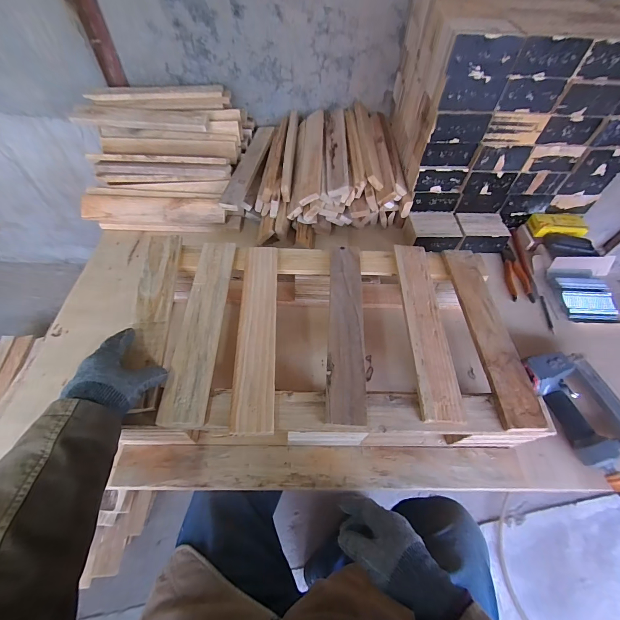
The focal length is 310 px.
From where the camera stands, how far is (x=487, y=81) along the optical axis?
57.2 cm

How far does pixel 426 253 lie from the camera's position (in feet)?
2.08

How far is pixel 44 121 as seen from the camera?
0.97m

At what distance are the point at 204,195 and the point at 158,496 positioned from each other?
0.89 metres

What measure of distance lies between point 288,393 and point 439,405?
219 millimetres

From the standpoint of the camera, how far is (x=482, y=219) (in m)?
0.80

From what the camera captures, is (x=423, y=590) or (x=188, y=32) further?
(x=188, y=32)

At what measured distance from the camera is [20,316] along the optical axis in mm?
1350

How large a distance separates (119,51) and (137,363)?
87.9 cm

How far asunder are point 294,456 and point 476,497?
852 mm

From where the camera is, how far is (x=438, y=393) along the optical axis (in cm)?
46.4

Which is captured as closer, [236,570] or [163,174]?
[236,570]

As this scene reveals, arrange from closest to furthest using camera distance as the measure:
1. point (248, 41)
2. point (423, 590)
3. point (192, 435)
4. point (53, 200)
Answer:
point (423, 590) < point (192, 435) < point (248, 41) < point (53, 200)

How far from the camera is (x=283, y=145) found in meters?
0.82

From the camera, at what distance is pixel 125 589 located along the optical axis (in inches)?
33.86

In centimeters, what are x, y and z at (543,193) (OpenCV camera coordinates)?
(56.1, -28.0, 75.6)

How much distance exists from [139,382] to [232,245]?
31.3 cm

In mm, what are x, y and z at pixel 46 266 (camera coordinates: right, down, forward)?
(-1247, -208, 1487)

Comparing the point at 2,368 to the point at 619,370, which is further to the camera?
the point at 2,368

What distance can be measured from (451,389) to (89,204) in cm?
89.4

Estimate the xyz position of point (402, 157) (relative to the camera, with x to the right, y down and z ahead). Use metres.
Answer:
(0.246, -0.405, 0.833)

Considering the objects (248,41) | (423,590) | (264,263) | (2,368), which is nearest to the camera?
(423,590)

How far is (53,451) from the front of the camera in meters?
0.30
